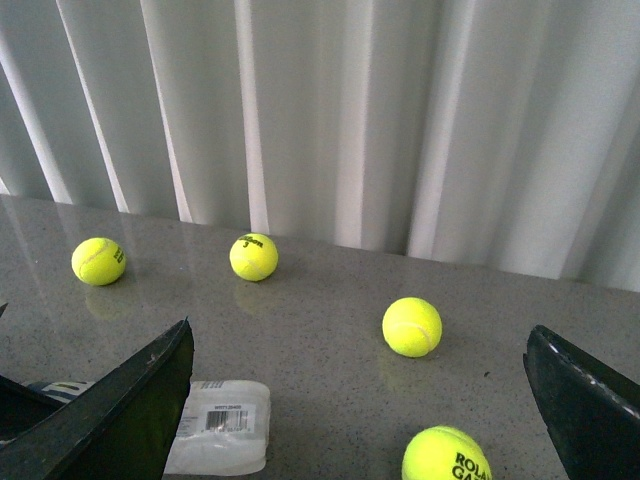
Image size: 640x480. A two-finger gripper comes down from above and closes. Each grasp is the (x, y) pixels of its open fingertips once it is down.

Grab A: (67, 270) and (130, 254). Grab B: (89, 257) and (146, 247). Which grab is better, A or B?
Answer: A

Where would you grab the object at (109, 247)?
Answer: [[69, 269], [129, 256]]

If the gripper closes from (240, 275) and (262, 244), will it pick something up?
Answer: Yes

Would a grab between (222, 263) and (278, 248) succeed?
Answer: Yes

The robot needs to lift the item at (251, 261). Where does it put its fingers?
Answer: [[227, 254], [282, 262]]

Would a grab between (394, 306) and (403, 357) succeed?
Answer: Yes

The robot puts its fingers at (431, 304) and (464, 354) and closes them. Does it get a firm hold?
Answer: No

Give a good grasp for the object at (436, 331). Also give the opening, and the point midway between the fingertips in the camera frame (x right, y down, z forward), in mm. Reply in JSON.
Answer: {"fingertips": [[372, 324], [451, 337]], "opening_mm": 89, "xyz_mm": [105, 99, 460]}

